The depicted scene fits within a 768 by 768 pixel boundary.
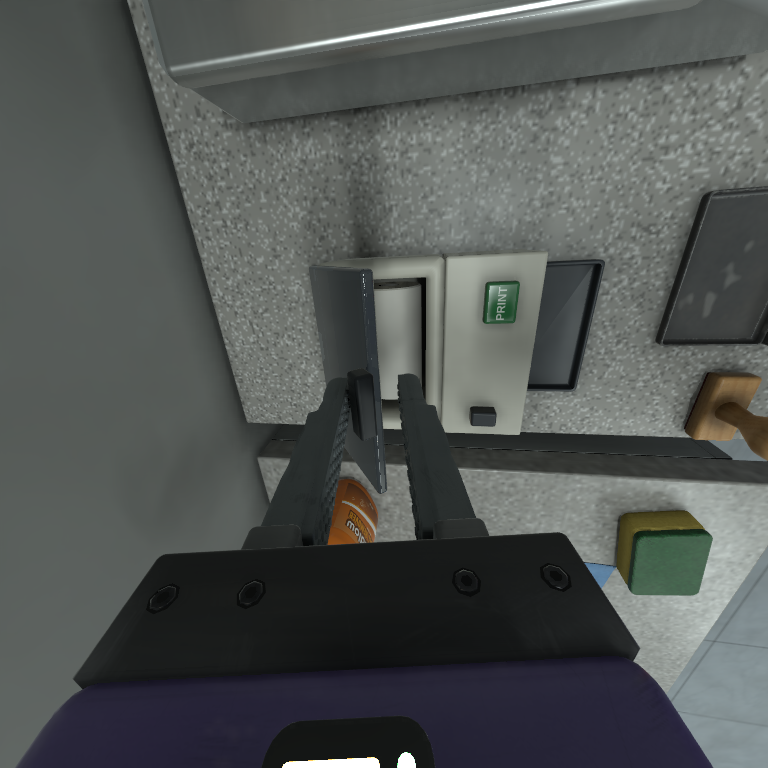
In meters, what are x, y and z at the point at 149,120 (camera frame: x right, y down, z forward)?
(-0.185, -0.208, 0.237)

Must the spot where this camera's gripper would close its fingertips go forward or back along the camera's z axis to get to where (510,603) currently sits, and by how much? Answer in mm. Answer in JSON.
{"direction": "back", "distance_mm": 120}

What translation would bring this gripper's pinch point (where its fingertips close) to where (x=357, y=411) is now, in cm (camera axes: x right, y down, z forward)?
(-0.7, 1.0, -2.2)

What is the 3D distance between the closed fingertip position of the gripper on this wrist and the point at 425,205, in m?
0.17

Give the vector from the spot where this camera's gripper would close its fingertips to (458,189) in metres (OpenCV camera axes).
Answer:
(0.063, -0.153, 0.063)

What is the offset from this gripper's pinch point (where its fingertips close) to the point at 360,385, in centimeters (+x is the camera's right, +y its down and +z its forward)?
(-0.5, -0.2, -2.8)

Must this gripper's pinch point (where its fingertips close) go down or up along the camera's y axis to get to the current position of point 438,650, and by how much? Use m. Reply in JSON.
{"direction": "down", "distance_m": 0.035}

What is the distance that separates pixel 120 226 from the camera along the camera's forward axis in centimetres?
21.6

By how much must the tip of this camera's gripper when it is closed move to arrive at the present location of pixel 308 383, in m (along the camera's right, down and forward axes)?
(-0.076, -0.004, 0.155)

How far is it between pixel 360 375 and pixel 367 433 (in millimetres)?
31

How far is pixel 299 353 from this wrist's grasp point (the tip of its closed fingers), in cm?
16.7

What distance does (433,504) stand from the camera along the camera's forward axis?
79mm

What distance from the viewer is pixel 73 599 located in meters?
0.19

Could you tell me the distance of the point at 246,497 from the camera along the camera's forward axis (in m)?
0.37

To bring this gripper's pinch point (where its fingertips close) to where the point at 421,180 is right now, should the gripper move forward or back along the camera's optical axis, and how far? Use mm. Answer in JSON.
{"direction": "forward", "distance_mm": 64}

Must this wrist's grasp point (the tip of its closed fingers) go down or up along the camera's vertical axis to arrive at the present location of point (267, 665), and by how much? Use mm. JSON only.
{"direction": "down", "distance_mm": 37}

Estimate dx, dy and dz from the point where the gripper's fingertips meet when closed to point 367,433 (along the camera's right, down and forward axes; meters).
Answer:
(-0.003, 0.022, -0.016)

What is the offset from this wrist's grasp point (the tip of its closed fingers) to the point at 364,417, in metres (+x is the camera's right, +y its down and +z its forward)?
(-0.004, 0.013, -0.020)
